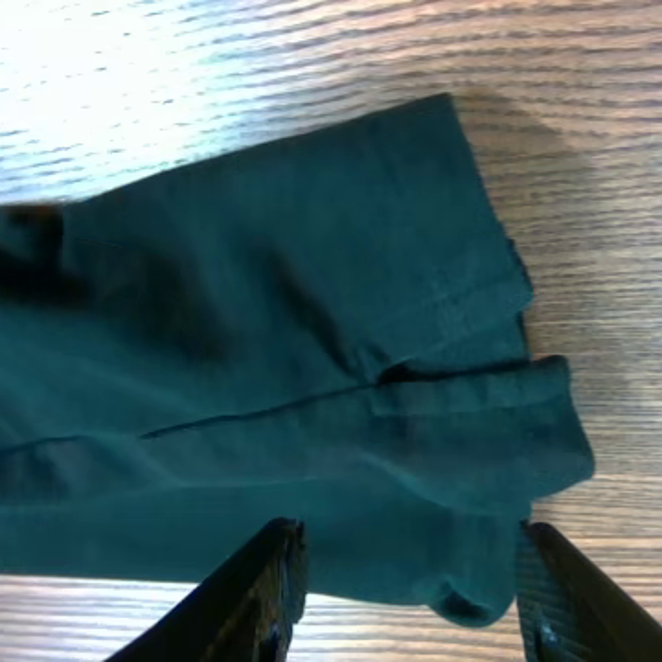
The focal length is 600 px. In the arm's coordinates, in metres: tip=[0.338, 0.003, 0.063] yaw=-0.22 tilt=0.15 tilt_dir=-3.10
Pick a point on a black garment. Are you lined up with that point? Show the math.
Black garment: pixel (177, 361)
Spot straight below the gripper: (450, 343)
Error right in the picture ≈ -0.076 m
Error up in the picture ≈ -0.011 m
Picture right, in the arm's axes = (cos(yaw), sin(yaw)) = (cos(-0.22), sin(-0.22)) = (0.976, -0.218)
Picture up, in the arm's axes = (-sin(yaw), cos(yaw)) = (0.218, 0.976)
Move = error right × picture right + error up × picture up = -0.076 × (0.976, -0.218) + (-0.011) × (0.218, 0.976) = (-0.077, 0.006) m
Goal = tip + move = (0.338, 0.003) + (-0.077, 0.006) = (0.261, 0.009) m
Distance to move = √((-0.077)² + 0.006²) = 0.077 m
Lined up (within 0.02 m)? 0.077 ≥ 0.02, so no
